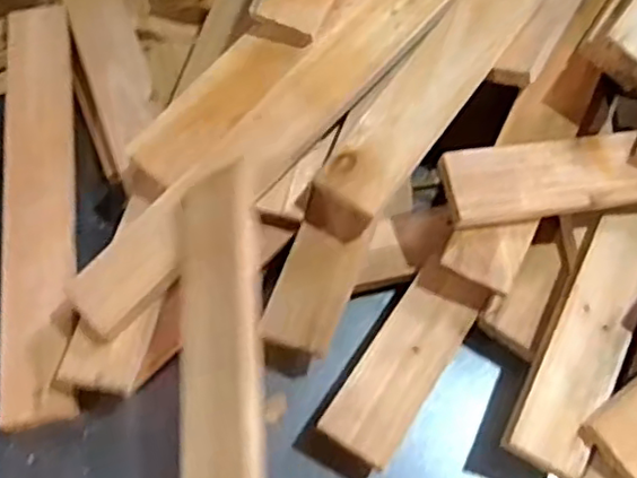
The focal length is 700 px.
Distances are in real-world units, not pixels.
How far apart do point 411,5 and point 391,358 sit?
14.08 inches

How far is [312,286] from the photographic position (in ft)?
2.147

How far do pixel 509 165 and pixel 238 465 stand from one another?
376mm

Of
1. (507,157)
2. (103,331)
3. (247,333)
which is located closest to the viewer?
(247,333)

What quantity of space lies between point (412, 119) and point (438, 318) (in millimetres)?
190

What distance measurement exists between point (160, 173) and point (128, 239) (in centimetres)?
7.6

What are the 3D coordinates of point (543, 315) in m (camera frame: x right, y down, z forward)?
(0.213, 0.073, 0.660)

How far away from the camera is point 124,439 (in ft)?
2.103

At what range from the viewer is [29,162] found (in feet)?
2.500

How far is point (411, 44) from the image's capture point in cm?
69.5

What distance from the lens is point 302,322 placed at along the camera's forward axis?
0.648 m

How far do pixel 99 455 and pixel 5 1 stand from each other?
2.898 feet

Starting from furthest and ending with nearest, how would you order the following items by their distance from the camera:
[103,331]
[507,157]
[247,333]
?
[507,157]
[103,331]
[247,333]

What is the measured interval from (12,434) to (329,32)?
1.629ft

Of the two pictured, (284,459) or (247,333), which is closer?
(247,333)

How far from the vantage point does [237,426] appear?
510 mm

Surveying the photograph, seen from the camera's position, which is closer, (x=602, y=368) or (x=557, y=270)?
(x=602, y=368)

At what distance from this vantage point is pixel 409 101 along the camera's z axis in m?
0.678

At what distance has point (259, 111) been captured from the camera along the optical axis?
69.3cm

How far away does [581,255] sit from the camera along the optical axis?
0.669 metres

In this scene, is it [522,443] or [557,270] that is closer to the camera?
[522,443]

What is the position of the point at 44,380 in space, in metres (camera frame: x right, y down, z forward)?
(-0.259, 0.134, 0.654)

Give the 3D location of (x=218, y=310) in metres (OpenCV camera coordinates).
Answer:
(-0.081, 0.058, 0.560)
